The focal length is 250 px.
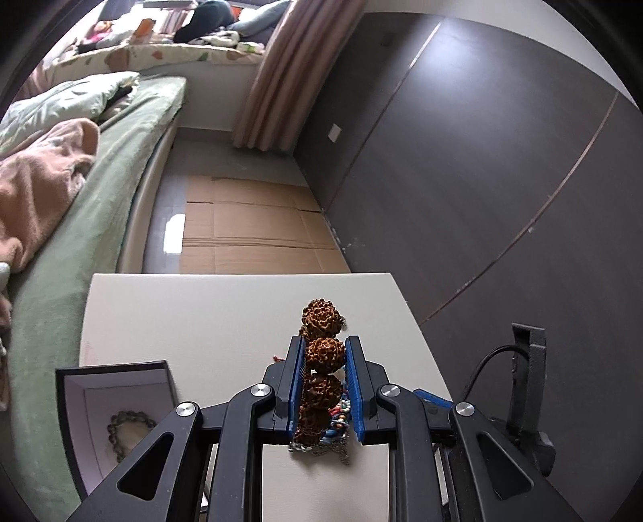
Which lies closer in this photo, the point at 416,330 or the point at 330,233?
the point at 416,330

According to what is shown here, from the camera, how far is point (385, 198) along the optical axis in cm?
88.6

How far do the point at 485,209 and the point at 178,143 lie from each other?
5.321 feet

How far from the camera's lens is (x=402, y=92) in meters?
0.743

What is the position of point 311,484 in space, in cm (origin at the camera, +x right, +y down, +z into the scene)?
(-1.1, 19.4, 17.6)

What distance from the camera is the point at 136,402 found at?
0.151 meters

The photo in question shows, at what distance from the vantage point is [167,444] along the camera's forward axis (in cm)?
5.1

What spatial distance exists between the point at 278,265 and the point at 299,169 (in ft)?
2.870

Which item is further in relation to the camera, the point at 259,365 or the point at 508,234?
the point at 508,234

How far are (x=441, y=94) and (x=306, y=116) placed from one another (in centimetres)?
100.2

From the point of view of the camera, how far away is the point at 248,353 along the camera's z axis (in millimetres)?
240

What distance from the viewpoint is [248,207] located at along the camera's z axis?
3.533 feet

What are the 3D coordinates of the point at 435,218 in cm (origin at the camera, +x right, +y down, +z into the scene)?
(35.0, -19.1, 70.4)

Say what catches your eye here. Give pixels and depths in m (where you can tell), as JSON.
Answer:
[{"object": "green-covered bed", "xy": [91, 192]}, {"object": "open black box", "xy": [117, 406]}, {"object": "greenish bead bracelet", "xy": [123, 430]}, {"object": "brown seed-bead bracelet", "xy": [321, 345]}, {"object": "white table", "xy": [193, 317], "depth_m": 0.235}]

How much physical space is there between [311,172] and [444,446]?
1481 millimetres

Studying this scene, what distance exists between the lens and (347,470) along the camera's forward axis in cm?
19.6

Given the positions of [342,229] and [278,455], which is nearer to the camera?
[278,455]

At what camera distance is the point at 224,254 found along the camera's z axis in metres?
0.864
